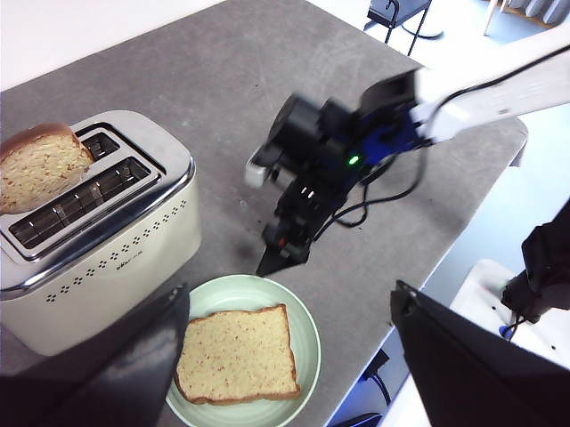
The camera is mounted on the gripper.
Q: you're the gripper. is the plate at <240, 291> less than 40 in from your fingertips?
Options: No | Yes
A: Yes
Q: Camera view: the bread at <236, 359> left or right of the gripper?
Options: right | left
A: left
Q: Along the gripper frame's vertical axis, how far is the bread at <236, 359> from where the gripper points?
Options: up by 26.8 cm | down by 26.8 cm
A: down by 26.8 cm
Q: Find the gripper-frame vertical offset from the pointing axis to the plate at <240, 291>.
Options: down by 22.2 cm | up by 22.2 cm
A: down by 22.2 cm
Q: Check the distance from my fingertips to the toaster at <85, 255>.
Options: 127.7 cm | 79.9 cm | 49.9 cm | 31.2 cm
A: 31.2 cm
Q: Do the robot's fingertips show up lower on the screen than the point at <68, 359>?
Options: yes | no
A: no
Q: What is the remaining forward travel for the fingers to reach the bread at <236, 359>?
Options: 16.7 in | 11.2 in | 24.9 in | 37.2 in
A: 11.2 in
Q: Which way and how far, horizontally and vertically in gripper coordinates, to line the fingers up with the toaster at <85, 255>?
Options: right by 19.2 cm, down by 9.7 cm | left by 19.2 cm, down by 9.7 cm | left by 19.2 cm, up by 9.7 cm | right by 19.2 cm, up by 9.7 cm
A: left by 19.2 cm, down by 9.7 cm
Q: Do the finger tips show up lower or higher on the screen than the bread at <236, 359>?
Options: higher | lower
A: higher
